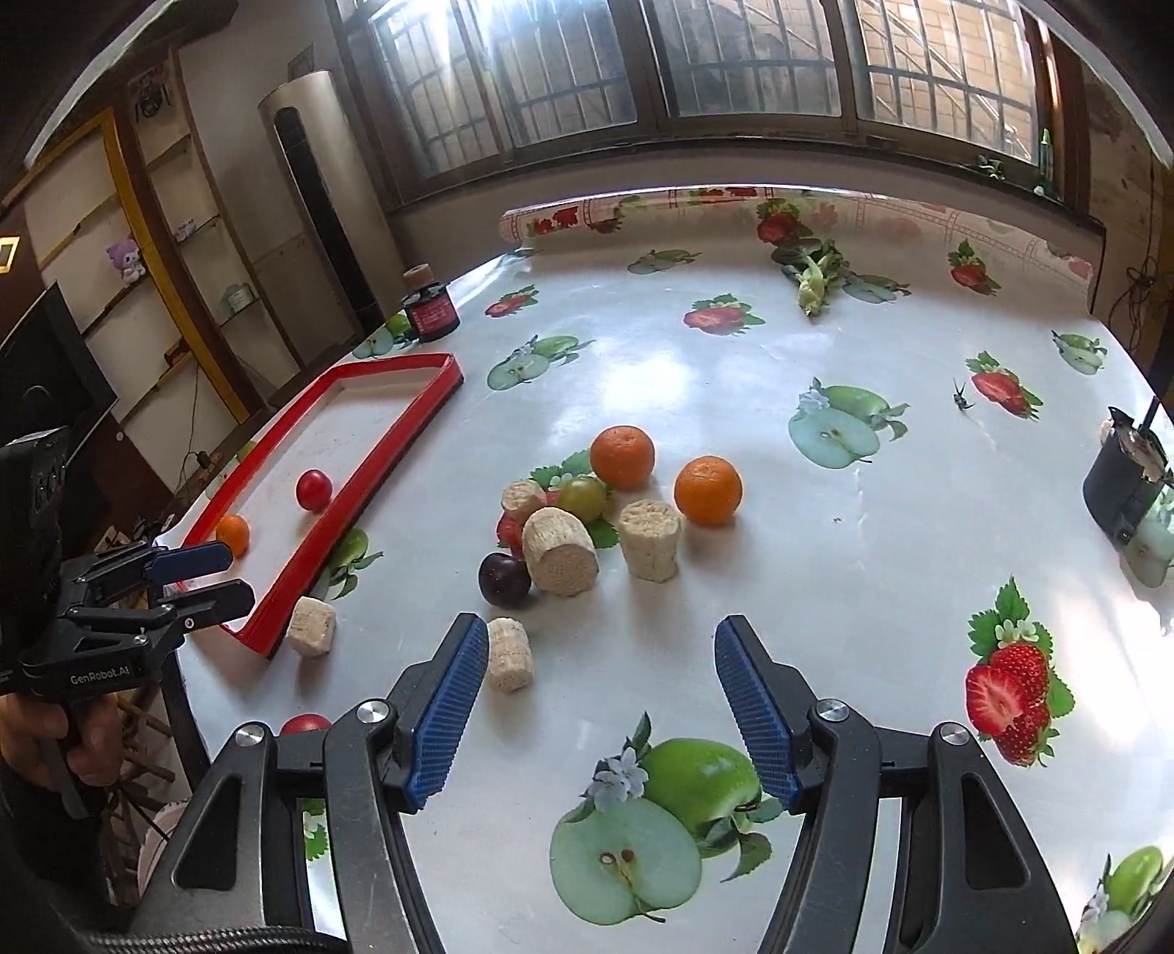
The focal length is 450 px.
Guess the length of the small beige chunk seen at 556,541. Round it. Use a full sentence.

The real-world length of the small beige chunk seen at 556,541 comes to approximately 0.04 m.

Jaw opening for the small beige chunk seen at 556,541? Round it. Use a full sentence.

To grasp the small beige chunk seen at 556,541, the gripper must open about 0.03 m.

I want to know how far the green fruit seen at 621,862 is from the small beige chunk seen at 556,541. Round it. Use a full sentence.

Measured in 3D, the distance from the green fruit seen at 621,862 to the small beige chunk seen at 556,541 is 0.14 m.

Which has the larger distance to the camera, the small beige chunk seen at 556,541 or the green fruit seen at 621,862? Use a full sentence.

Comparing the small beige chunk seen at 556,541 with the green fruit seen at 621,862, the object at greater depth is the small beige chunk.

